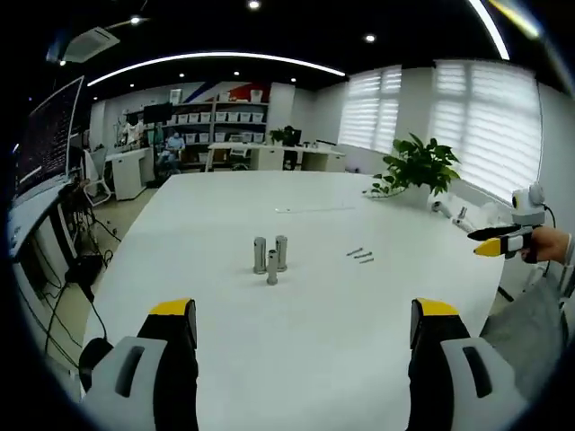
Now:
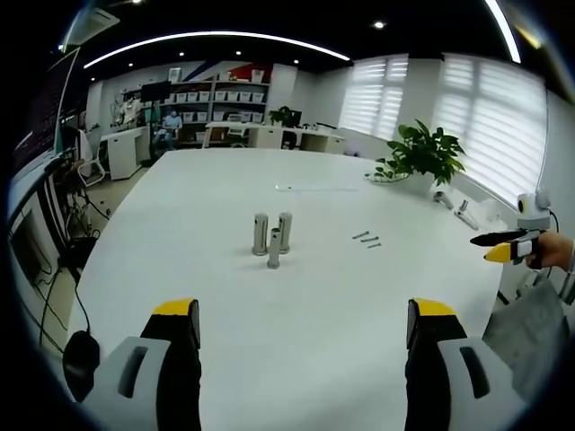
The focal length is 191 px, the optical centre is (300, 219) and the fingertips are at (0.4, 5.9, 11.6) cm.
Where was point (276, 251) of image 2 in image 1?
[274, 270]
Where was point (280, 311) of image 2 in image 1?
[278, 324]
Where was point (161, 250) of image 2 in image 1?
[168, 269]
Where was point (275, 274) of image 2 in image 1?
[274, 291]
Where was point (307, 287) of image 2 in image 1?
[304, 302]
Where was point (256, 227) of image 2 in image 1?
[255, 249]
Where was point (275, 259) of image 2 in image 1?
[273, 277]
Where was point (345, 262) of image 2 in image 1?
[340, 278]
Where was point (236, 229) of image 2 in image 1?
[237, 249]
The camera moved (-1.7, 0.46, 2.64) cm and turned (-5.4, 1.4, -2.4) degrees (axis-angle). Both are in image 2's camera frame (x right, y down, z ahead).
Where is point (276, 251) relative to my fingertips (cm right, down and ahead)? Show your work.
Match in image 1: (274, 270)
Lens distortion: small
Without the rotation = (274, 270) rotated by (5.4, -1.4, 2.4) degrees = (268, 250)
Disparity in x = 268 − 276 = -8 px, too small to triangulate
Depth ≈ 26.1 cm
Right of the camera = (x − centre x) × depth ÷ focal length = (276 − 300) × 26.1 ÷ 191 = -3.3 cm
Down from the camera = (y − centre y) × depth ÷ focal length = (251 − 219) × 26.1 ÷ 191 = 4.4 cm
From the fingertips = (right, down, depth) − fingertips = (-3.3, 4.4, 26.1) − (0.4, 5.9, 11.6) = (-3.7, -1.5, 14.5) cm
Between the fingers? no
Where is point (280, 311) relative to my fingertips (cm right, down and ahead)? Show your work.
Match in image 1: (278, 324)
Lens distortion: too large to triangulate
Depth ≈ 21.0 cm
Right of the camera ≈ -2.4 cm
Down from the camera ≈ 10.9 cm
From the fingertips = (right, down, depth) − fingertips = (-2.4, 10.9, 21.0) − (0.4, 5.9, 11.6) = (-2.8, 5.0, 9.4) cm
Between the fingers? no
